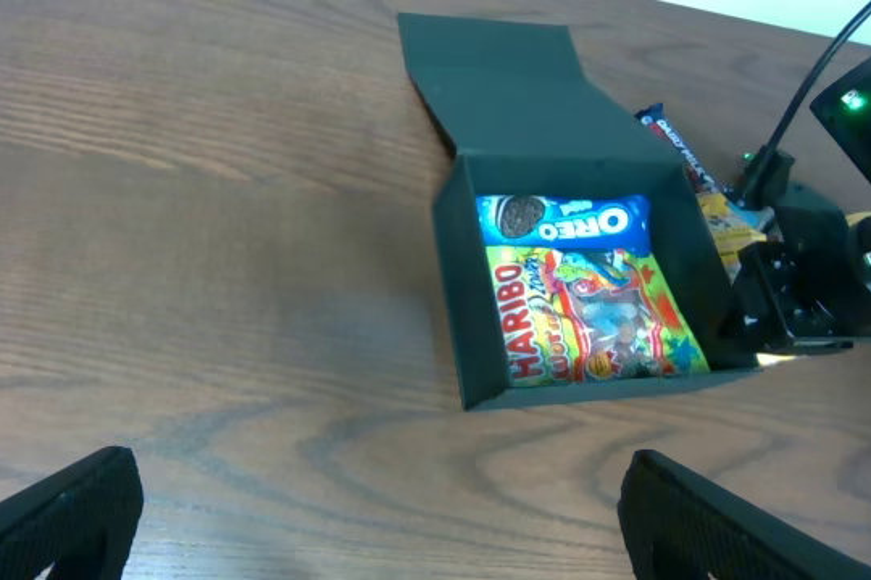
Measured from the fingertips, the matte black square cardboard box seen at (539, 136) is 41.2 cm away.
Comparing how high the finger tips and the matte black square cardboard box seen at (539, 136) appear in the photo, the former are lower.
